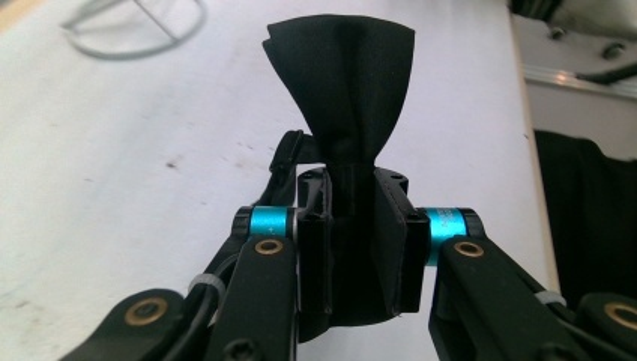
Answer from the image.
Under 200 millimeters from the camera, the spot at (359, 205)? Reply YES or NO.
YES

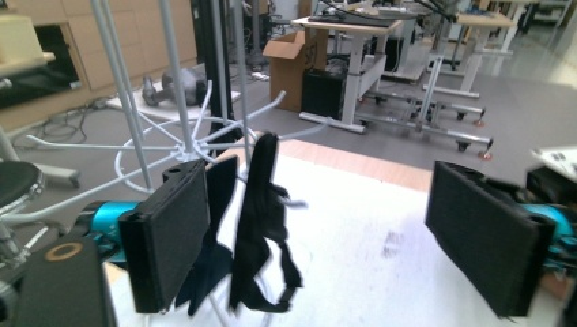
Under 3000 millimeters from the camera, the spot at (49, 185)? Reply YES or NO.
YES

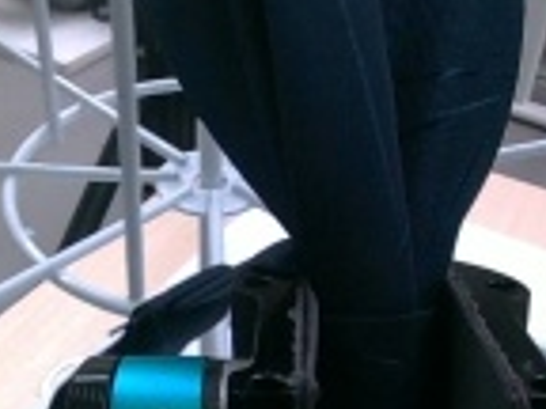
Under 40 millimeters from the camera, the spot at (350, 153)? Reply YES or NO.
NO

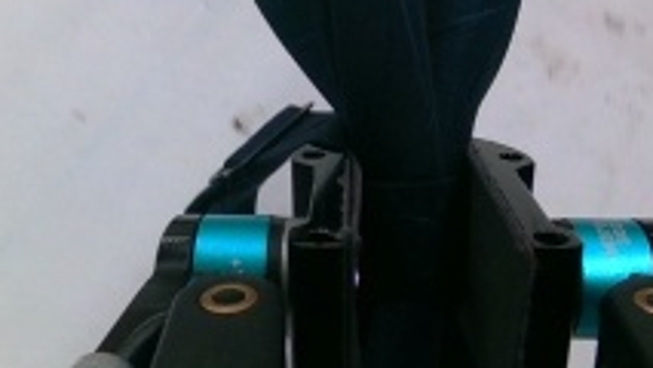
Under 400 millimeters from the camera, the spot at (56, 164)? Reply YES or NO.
YES

